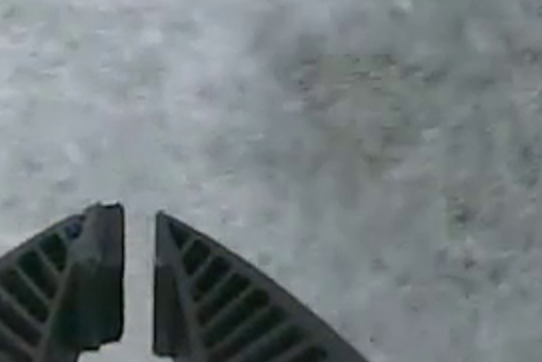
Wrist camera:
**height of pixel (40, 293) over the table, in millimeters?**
Around 86 millimeters.

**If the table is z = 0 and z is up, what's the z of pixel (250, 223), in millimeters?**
Around 0 millimeters.

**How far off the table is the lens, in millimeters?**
Around 199 millimeters.

